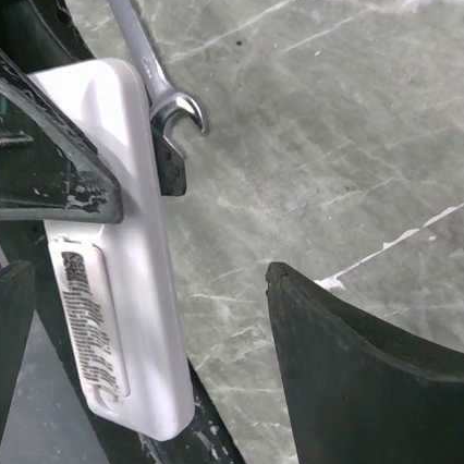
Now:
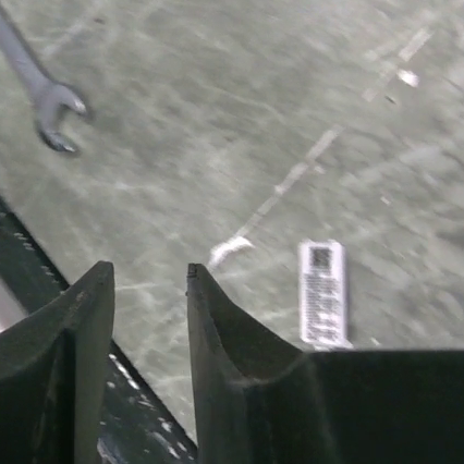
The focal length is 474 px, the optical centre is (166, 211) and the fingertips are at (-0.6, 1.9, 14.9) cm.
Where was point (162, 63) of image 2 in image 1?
[296, 100]
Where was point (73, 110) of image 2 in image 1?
[190, 117]
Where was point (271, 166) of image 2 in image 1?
[384, 223]
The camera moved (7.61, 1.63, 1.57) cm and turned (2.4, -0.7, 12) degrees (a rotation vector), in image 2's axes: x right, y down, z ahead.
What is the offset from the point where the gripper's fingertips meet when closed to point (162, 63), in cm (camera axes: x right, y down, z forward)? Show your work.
Same point in image 1: (296, 100)
Lens distortion: small
Without the rotation = (296, 100) rotated by (-2.4, 0.7, -12) degrees = (277, 95)
Disparity in x = 277 - 162 = 115 px
Pixels from centre = 277 - 166 = 111 px
Depth = (focal length * move right - pixels from centre * move ahead) / disparity = (474 * 7.61 - 111 * 1.57) / 115 = (3607.14 - 174.27) / 115 = 3432.87 / 115 = 29.9 cm
Right of the camera = (x - centre x) * depth / focal length = (162 - 166) * 29.9 / 474 = -0.3 cm
Down from the camera = (y - centre y) * depth / focal length = (63 - 211) * 29.9 / 474 = -9.3 cm
Offset = (right, down, depth) - fingertips = (-0.3, -9.3, 29.9) - (-0.6, 1.9, 14.9) = (0.3, -11.2, 15.0) cm
Would closing now pinch that exact spot? no
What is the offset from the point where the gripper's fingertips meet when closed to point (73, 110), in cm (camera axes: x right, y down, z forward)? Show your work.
Same point in image 1: (190, 117)
Lens distortion: small
Without the rotation = (190, 117) rotated by (-2.4, 0.7, -12) degrees = (178, 134)
Disparity in x = 178 - 73 = 105 px
Pixels from centre = 178 - 166 = 12 px
Depth = (focal length * move right - pixels from centre * move ahead) / disparity = (474 * 7.61 - 12 * 1.57) / 105 = (3607.14 - 18.84) / 105 = 3588.3 / 105 = 34.2 cm
Right of the camera = (x - centre x) * depth / focal length = (73 - 166) * 34.2 / 474 = -6.7 cm
Down from the camera = (y - centre y) * depth / focal length = (110 - 211) * 34.2 / 474 = -7.3 cm
Offset = (right, down, depth) - fingertips = (-6.7, -7.3, 34.2) - (-0.6, 1.9, 14.9) = (-6.1, -9.2, 19.3) cm
Would closing now pinch that exact spot? no
